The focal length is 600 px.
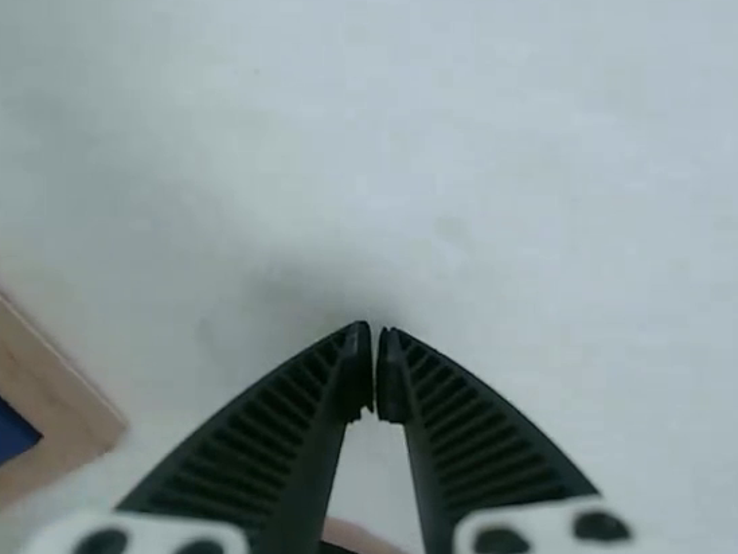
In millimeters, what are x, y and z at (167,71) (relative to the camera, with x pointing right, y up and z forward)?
(-35, 35, 106)

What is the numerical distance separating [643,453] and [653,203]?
6.2 centimetres

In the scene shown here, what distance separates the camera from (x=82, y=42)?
0.105 metres

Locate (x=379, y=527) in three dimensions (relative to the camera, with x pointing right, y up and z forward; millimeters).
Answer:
(3, -65, 160)

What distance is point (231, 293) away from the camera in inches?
5.02

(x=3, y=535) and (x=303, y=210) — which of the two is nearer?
(x=303, y=210)

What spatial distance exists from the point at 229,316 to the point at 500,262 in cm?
5.8

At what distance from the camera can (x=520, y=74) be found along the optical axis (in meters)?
0.104

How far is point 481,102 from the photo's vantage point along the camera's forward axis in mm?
106

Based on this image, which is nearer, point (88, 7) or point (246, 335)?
point (88, 7)

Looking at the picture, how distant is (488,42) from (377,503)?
0.370 ft

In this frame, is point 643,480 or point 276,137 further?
point 643,480

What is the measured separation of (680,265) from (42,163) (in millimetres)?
123

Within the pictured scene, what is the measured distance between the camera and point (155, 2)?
0.332 ft

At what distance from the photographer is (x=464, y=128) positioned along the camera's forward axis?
0.108m

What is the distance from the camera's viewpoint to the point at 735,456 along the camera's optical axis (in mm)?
136

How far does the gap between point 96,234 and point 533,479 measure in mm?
94

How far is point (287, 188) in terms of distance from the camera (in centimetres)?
11.4

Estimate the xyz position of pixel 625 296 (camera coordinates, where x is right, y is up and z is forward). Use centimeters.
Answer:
(5.1, -0.4, 11.9)

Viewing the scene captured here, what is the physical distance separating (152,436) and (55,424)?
0.022m

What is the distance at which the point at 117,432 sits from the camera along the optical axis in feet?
0.455
